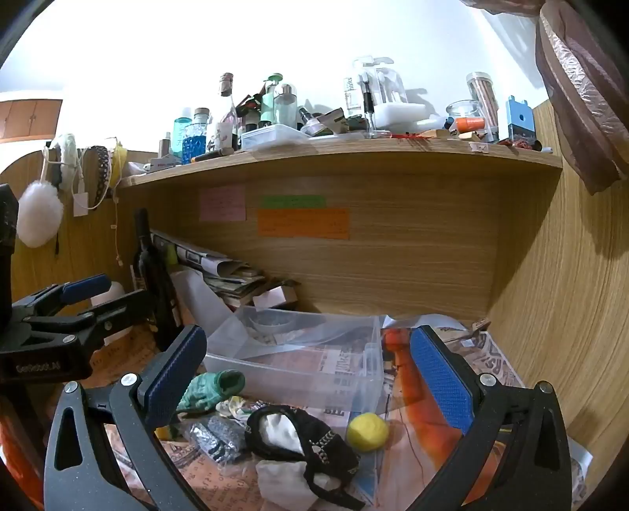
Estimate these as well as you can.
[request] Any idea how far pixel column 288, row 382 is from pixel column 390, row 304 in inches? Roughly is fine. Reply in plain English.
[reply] About 11 in, straight-line.
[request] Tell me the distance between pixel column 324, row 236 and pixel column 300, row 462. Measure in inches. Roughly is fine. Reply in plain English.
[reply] Estimated: 16 in.
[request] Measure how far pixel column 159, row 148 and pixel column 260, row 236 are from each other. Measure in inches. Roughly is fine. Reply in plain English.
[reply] Somewhere around 12 in.
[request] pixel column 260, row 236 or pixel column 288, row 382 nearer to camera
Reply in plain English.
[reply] Pixel column 288, row 382 is closer to the camera.
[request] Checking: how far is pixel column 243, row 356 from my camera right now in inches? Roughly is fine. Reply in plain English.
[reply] Roughly 16 in.
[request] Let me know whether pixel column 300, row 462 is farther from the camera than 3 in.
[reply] yes
